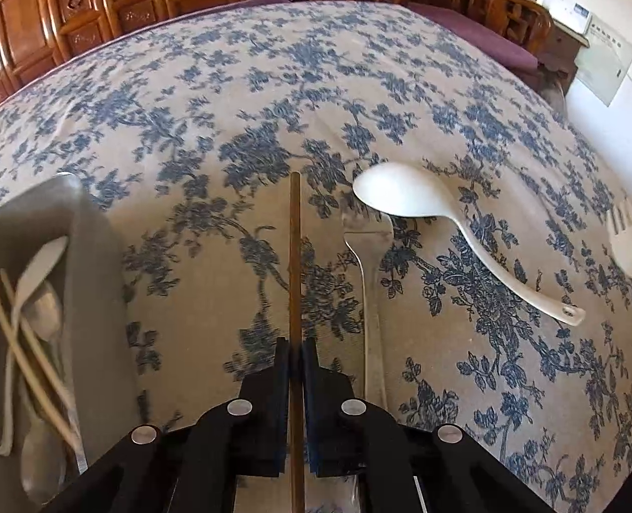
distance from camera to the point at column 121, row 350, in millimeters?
122mm
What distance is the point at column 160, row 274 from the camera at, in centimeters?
15.6cm
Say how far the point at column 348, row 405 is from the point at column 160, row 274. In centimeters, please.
12.7cm
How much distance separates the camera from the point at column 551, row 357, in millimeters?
140mm
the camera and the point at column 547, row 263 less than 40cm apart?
yes
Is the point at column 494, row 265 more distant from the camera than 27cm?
no
